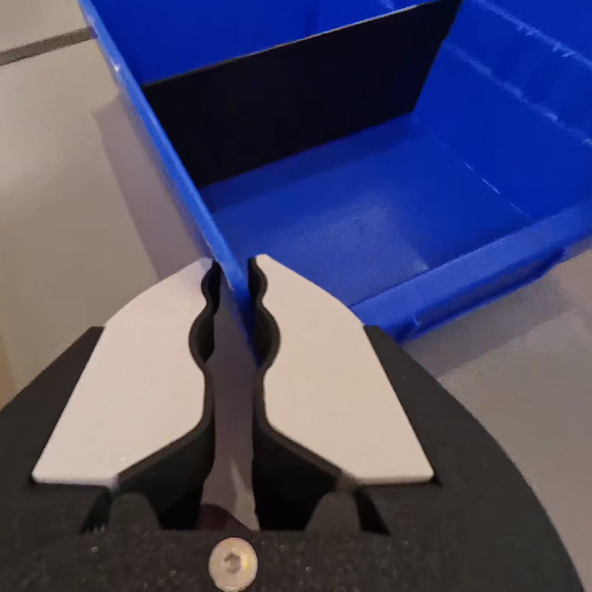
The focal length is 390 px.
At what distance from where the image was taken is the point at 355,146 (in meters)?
0.278

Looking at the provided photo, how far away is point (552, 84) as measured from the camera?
0.725ft

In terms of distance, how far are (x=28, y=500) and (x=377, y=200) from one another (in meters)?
0.237

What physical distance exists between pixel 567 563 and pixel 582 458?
0.515 ft

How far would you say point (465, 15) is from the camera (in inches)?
9.57

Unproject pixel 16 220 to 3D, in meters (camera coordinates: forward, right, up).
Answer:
(0.226, -0.180, 0.048)

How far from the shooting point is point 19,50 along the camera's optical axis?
1.056ft

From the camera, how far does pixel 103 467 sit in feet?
0.198

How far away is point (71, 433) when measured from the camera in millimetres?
64

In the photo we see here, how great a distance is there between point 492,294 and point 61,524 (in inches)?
7.20

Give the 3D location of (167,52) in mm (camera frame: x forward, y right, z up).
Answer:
(287, -101, 186)

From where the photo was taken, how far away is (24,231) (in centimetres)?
22.2

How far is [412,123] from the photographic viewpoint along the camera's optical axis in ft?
0.968

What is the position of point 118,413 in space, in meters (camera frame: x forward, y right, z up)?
(0.069, -0.033, -0.022)

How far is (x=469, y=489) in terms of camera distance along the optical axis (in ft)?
0.217
